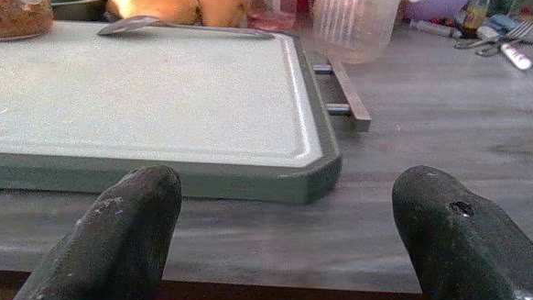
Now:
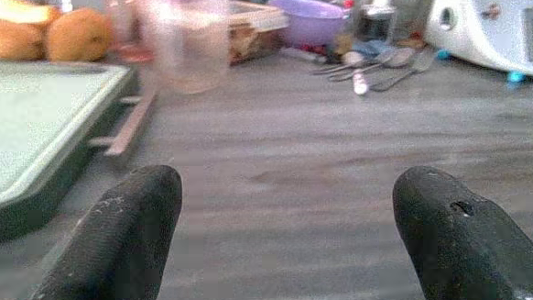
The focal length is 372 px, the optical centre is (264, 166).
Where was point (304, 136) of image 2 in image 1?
[504, 109]
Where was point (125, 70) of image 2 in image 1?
[289, 37]
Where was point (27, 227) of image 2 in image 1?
[327, 189]
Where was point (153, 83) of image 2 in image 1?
[312, 52]
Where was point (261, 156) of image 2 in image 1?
[480, 128]
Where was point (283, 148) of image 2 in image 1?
[494, 120]
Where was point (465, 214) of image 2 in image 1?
on the gripper
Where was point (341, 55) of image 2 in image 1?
[474, 29]
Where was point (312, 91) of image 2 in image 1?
[472, 65]
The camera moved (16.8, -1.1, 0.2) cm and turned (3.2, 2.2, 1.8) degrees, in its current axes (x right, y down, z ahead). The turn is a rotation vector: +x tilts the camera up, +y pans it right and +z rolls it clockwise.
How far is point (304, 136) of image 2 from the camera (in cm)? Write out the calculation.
Match in image 1: (504, 109)
Lens distortion: small
Without the rotation = (504, 109) rotated by (-3.2, -2.2, -1.8) degrees = (481, 124)
Shift in x = 481 - 304 = 177 px
Pixels from centre = 481 - 264 = 217 px
Depth = (focal length * move right - pixels from centre * move ahead) / shift = (372 * 16.8 - 217 * 0.2) / 177 = (6249.6 - 43.4) / 177 = 6206.2 / 177 = 35.1 cm
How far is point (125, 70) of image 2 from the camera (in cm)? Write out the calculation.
Match in image 1: (289, 37)
Lens distortion: small
Without the rotation = (289, 37) rotated by (-3.2, -2.2, -1.8) degrees = (271, 60)
Shift in x = 271 - 125 = 146 px
Pixels from centre = 271 - 264 = 7 px
Depth = (focal length * move right - pixels from centre * move ahead) / shift = (372 * 16.8 - 7 * 0.2) / 146 = (6249.6 - 1.4) / 146 = 6248.2 / 146 = 42.8 cm
